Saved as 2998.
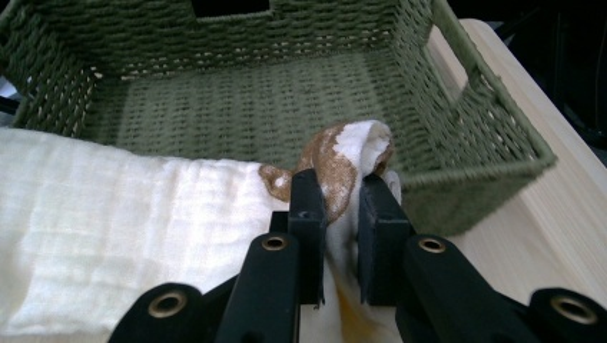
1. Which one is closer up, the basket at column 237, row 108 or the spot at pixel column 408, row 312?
The spot at pixel column 408, row 312
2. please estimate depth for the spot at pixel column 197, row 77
Around 15 inches
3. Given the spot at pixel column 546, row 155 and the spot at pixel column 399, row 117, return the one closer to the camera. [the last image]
The spot at pixel column 546, row 155
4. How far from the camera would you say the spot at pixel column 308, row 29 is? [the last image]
Around 15 inches
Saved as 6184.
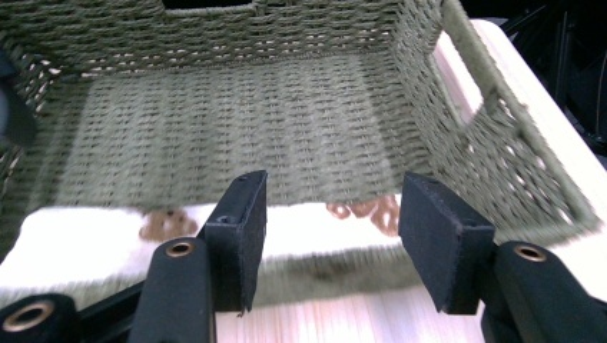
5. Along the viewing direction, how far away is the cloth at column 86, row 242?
Around 9 inches
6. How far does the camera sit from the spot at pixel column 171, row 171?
Around 11 inches
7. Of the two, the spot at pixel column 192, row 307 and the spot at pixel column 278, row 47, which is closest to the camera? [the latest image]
The spot at pixel column 192, row 307
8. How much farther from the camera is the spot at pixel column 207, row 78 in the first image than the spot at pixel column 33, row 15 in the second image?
5 inches
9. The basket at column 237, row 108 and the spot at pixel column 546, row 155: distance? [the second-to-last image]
Around 12 inches
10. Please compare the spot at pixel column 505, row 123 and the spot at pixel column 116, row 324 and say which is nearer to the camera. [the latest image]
The spot at pixel column 116, row 324
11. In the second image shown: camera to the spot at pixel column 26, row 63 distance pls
Around 12 inches
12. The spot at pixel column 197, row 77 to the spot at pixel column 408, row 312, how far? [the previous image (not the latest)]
Around 15 inches
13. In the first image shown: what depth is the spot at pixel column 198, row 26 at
Around 14 inches
